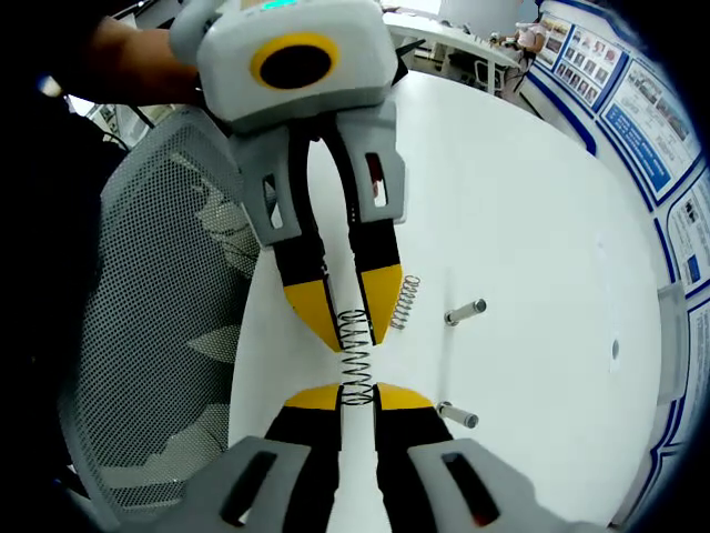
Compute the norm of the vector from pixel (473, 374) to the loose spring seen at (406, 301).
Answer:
104mm
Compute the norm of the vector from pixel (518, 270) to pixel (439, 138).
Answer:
243mm
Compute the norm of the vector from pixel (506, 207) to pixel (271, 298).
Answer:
329mm
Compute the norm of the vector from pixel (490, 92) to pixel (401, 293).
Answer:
1988mm
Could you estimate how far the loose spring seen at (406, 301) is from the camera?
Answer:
223mm
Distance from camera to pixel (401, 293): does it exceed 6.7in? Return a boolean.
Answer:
True
